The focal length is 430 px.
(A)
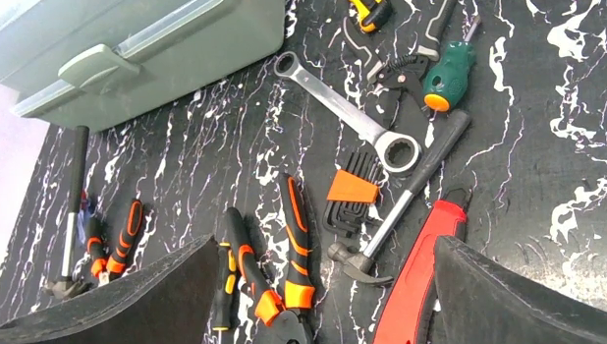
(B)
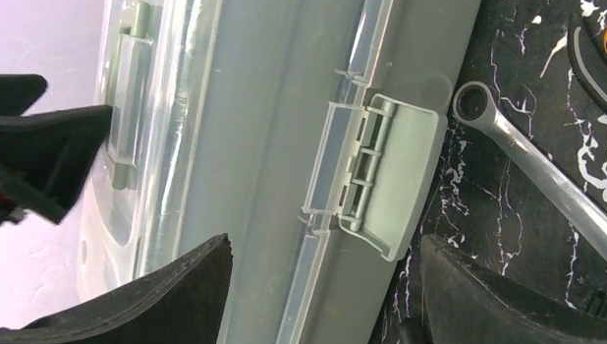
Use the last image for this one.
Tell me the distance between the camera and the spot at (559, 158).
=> 26.3 cm
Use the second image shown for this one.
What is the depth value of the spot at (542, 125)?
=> 27.2 cm
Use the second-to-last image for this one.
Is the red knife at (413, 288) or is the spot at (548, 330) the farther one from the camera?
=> The red knife at (413, 288)
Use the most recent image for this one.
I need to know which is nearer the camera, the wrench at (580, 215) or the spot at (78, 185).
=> The wrench at (580, 215)
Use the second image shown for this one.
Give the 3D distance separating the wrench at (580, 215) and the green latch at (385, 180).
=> 12.0 cm
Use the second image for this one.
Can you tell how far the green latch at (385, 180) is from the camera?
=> 25.9 cm
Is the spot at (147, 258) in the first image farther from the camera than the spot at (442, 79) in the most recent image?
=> Yes
